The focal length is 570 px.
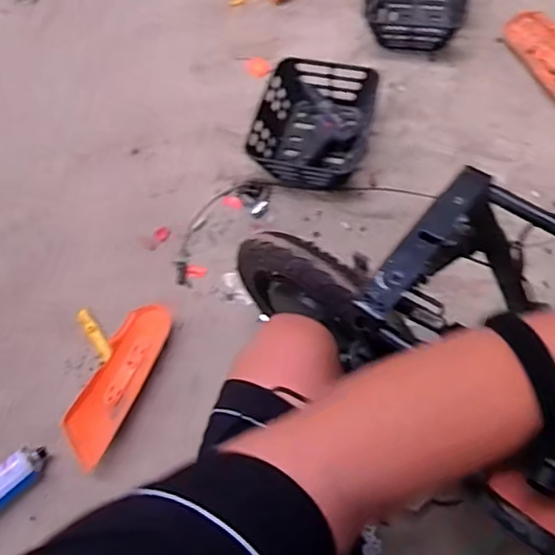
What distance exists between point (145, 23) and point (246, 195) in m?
0.785

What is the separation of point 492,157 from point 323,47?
65.1cm

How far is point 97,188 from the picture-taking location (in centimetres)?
148.0

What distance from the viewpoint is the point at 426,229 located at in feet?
1.915

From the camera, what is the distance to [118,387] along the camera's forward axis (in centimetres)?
120.8

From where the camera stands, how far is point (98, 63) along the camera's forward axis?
1731 millimetres

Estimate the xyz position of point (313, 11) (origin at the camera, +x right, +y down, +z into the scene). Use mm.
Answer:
(112, -827, 1751)

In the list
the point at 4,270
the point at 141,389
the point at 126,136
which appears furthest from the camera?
the point at 126,136

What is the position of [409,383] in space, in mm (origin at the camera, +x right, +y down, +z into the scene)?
(72, 58, 307)

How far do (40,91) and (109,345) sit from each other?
0.860 metres

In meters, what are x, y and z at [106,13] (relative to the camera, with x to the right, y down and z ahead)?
(-0.550, -0.850, 1.842)

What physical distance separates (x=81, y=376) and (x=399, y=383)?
1.085 meters

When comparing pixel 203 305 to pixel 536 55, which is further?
pixel 536 55

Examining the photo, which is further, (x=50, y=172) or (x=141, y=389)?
(x=50, y=172)

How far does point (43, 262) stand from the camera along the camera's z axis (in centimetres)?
141.2

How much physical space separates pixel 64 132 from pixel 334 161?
733 millimetres

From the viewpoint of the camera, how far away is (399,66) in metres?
1.616

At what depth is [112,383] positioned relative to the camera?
120.7cm

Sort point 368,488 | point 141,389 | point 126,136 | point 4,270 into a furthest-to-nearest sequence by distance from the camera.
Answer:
point 126,136 → point 4,270 → point 141,389 → point 368,488

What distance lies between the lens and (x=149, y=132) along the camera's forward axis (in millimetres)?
1558

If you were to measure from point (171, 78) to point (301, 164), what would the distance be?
0.562m

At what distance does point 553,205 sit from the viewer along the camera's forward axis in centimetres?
136.2
